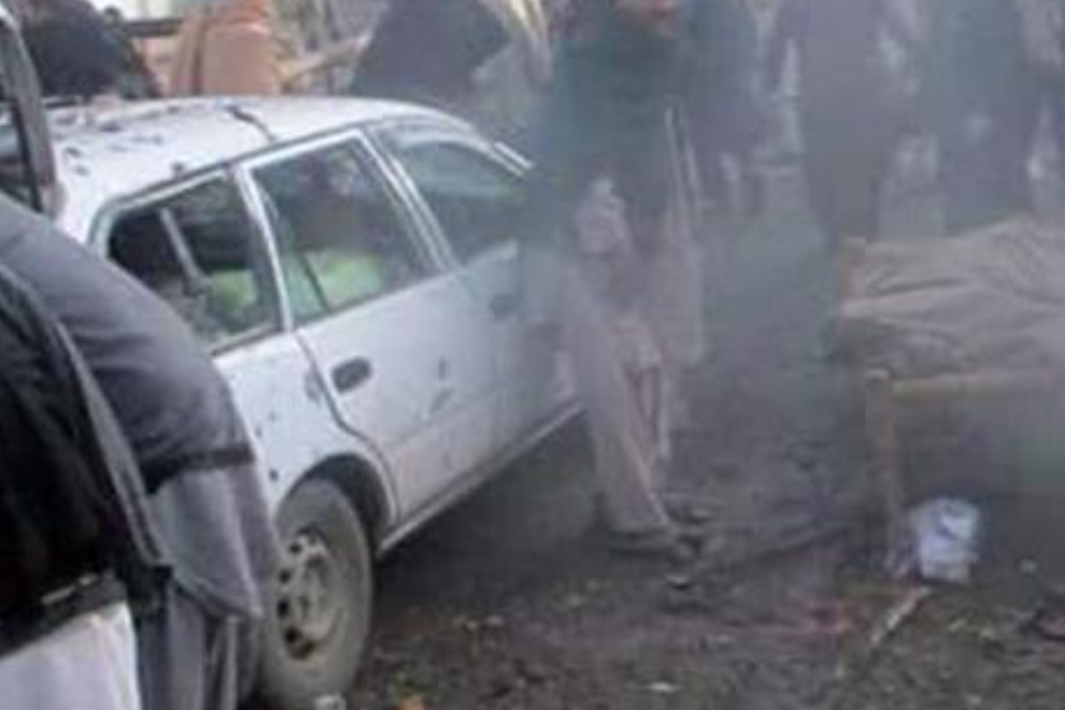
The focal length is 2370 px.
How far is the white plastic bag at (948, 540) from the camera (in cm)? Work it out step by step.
Endpoints: (944, 497), (944, 583)
Actual size ≈ 24.9 cm
Apparent size = 583 − 497 = 86 px
Distance = focal length × actual size ÷ apparent size = 2370 × 24.9 ÷ 86 = 686.2 cm
